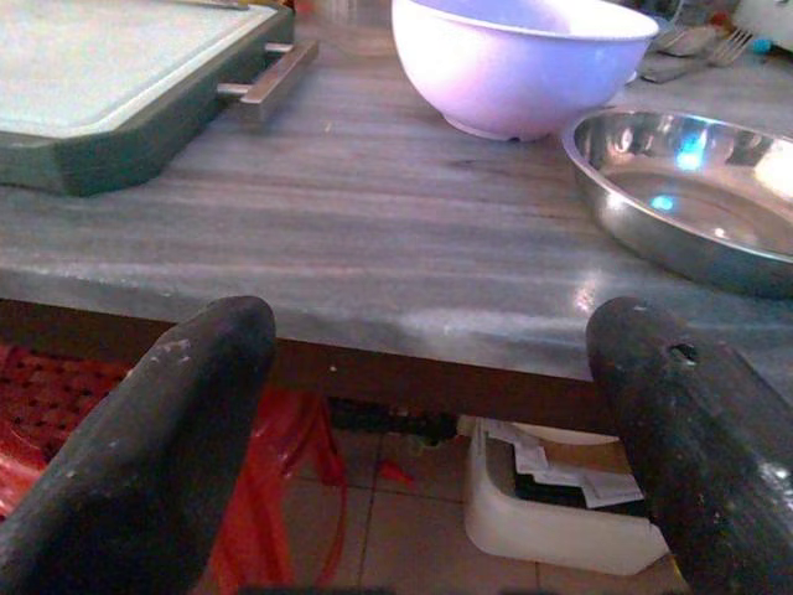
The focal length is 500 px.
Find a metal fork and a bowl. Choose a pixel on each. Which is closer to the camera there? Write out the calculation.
Metal fork: at (727, 48), depth: about 50.2 cm
Bowl: at (511, 68), depth: about 22.8 cm
Depths: 22.8 < 50.2
Closer to the camera: bowl
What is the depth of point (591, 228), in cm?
21.8
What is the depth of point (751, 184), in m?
0.244
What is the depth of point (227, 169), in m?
0.228
